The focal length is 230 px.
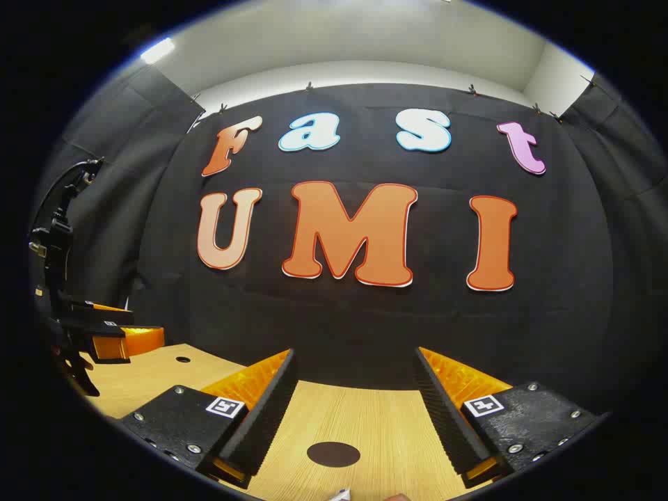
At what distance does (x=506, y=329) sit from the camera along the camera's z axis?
1.477 ft

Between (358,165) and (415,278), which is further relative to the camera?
(358,165)

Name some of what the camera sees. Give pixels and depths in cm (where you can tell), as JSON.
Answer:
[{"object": "dark round coaster", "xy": [333, 454]}, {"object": "bench", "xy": [358, 424], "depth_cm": 33.2}]

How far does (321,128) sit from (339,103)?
17.5 cm

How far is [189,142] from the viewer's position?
2.421 feet

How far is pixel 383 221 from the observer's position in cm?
55.7

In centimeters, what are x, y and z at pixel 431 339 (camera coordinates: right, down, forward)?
(25.1, 26.6, 50.1)

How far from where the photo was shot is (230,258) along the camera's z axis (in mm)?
644

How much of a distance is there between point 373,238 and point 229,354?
2.050 feet

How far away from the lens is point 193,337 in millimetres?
639

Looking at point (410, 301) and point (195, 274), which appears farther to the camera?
point (195, 274)

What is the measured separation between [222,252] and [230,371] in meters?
0.423

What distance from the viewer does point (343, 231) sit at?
1.882ft

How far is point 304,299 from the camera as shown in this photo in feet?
1.909

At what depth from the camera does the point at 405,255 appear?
53.6 cm

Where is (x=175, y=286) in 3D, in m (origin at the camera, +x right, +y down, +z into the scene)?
(-0.560, 0.135, 0.627)

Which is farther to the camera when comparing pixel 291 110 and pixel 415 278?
pixel 291 110

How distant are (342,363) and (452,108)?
1.088 meters
